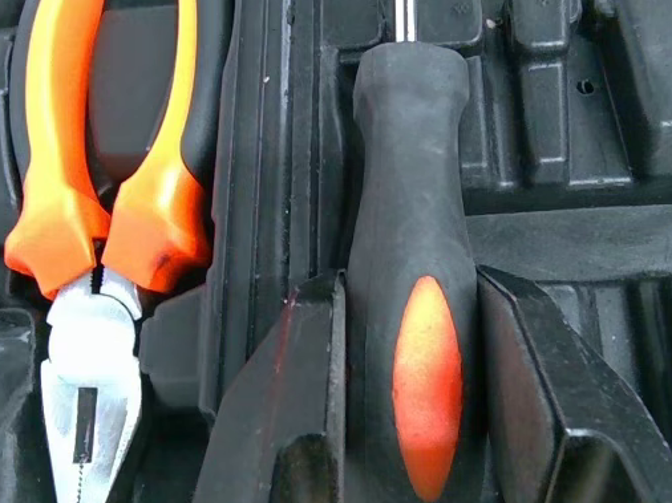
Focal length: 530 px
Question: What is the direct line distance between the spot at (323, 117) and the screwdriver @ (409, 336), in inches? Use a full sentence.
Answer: The actual distance between the spot at (323, 117) and the screwdriver @ (409, 336) is close to 2.2 in.

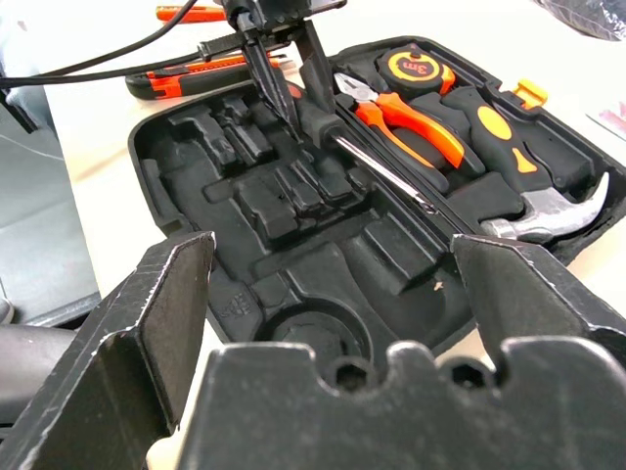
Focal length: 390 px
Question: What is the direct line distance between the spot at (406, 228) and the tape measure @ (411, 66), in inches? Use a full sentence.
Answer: The actual distance between the spot at (406, 228) and the tape measure @ (411, 66) is close to 6.5 in.

